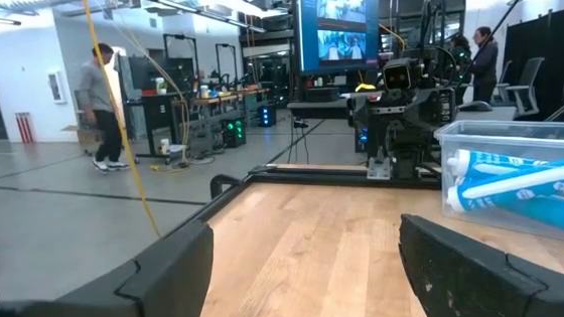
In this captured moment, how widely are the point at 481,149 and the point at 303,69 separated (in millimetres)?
881

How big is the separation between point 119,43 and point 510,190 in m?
5.902

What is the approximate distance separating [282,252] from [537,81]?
13.179ft

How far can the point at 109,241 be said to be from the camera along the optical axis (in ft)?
7.965

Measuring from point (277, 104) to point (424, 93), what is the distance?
532.9cm

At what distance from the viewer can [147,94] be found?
4.545 meters

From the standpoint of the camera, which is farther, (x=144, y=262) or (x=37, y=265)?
(x=37, y=265)

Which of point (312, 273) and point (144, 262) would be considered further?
point (312, 273)

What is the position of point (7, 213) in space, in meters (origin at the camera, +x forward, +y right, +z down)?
(2.982, -2.608, 0.526)

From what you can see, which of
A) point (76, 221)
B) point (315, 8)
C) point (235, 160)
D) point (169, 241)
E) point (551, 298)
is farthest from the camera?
point (235, 160)

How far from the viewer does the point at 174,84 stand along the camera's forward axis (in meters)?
4.682

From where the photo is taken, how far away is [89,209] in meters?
3.036

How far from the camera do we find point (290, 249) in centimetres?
48.9

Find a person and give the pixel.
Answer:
[100,107]

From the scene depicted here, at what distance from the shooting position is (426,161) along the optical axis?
0.730 metres

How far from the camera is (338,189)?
732mm

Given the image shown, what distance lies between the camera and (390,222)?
0.558 m

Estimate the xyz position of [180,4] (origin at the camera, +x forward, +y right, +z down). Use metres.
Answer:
(5.367, -1.669, -2.535)
